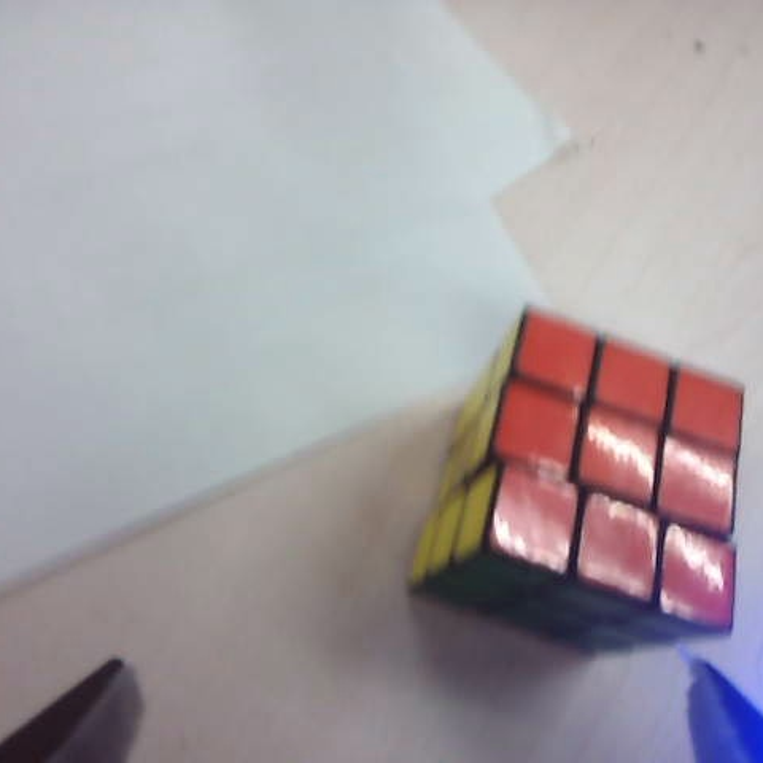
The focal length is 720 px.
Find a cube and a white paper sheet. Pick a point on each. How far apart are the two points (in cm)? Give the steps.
Cube: pixel (579, 525), depth: about 14.5 cm
White paper sheet: pixel (236, 247), depth: about 20.8 cm
Difference across the image: about 11.3 cm
Depth difference = 20.8 - 14.5 = 6.3 cm
Distance = sqrt(difference across the image^2 + depth difference^2) = sqrt(11.3^2 + 6.3^2) = 12.9 cm
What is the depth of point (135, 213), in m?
0.202
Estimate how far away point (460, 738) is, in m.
0.179
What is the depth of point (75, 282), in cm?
19.0
